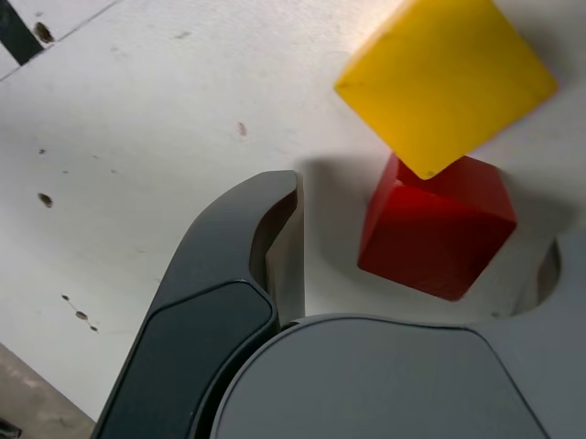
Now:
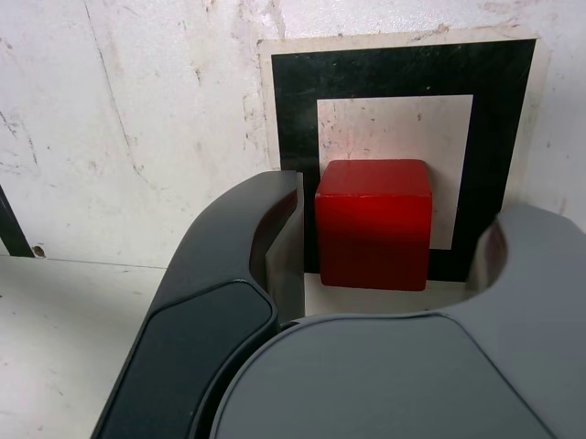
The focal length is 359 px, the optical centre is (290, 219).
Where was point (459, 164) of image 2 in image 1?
out of view
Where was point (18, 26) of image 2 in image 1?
out of view
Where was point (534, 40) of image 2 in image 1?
out of view
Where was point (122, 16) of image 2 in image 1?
out of view
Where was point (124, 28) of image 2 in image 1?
out of view
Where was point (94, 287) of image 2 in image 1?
[106, 60]
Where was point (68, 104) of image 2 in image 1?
out of view
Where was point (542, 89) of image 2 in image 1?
out of view
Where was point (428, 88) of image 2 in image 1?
out of view
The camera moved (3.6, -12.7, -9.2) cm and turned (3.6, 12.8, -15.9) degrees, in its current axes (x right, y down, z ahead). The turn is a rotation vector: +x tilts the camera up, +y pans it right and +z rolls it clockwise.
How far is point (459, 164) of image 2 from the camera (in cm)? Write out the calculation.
Match in image 1: out of view, so can't triangulate
Depth by eye ≈ 14.8 cm
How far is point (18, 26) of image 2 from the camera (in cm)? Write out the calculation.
Match in image 1: out of view, so can't triangulate
Depth by eye ≈ 16.2 cm
